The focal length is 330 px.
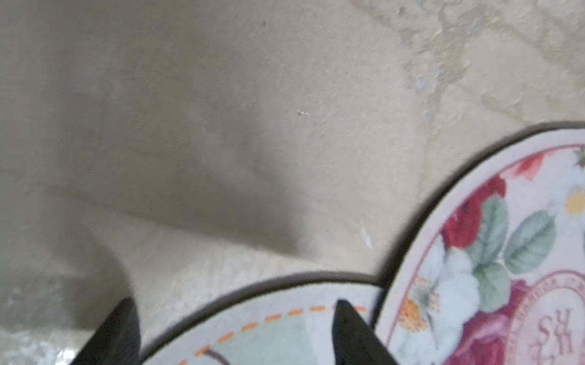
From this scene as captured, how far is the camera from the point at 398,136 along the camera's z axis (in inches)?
4.34

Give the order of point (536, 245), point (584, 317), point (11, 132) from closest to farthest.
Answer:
point (11, 132) → point (536, 245) → point (584, 317)

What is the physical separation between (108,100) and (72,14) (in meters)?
0.021

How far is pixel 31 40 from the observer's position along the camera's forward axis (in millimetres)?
67

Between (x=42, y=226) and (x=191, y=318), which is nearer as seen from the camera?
(x=42, y=226)

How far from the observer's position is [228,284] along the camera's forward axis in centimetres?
9.9

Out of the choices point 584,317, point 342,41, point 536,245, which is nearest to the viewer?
point 342,41

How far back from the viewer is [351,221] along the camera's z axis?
110mm

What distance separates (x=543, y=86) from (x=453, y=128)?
41 millimetres

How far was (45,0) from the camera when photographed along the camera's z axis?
0.215 feet

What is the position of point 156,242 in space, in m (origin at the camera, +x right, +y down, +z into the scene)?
(-0.038, 0.015, 0.088)

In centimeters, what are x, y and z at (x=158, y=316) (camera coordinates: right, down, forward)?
(-3.8, 3.5, 9.3)

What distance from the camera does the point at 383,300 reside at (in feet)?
0.397

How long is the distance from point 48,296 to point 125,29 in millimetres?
67

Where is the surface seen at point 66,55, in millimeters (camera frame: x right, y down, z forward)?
(-55, -29, 70)

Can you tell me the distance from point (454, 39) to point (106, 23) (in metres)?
0.105

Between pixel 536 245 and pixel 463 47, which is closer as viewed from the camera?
pixel 463 47

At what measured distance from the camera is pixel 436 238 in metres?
0.124

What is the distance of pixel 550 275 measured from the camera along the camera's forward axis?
0.150 meters

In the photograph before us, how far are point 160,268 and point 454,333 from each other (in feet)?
0.359

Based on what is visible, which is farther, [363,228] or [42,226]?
[363,228]

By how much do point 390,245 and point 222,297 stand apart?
5.8 centimetres

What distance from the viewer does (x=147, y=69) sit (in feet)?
0.254
